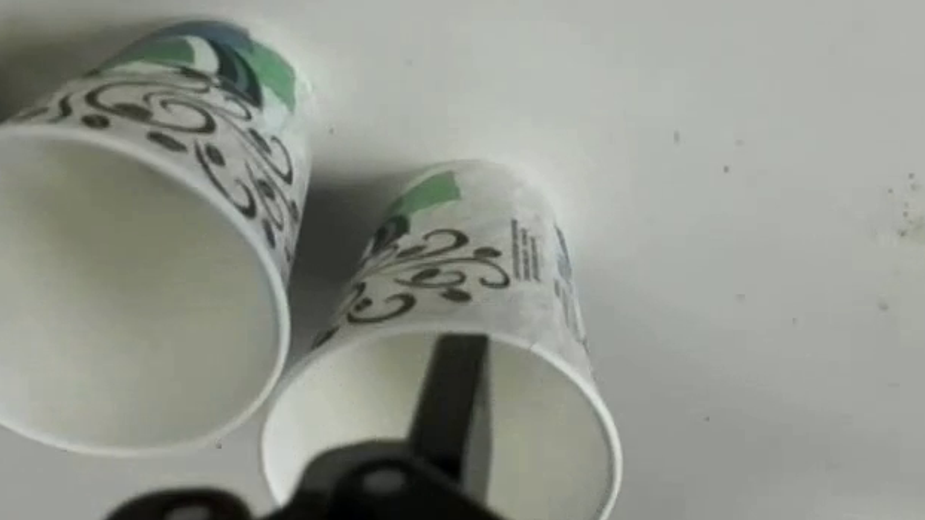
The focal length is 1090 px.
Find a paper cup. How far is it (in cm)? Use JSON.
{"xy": [86, 231], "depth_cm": 27.2}
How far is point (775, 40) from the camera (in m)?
0.329
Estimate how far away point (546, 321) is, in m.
0.272
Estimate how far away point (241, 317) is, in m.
0.255
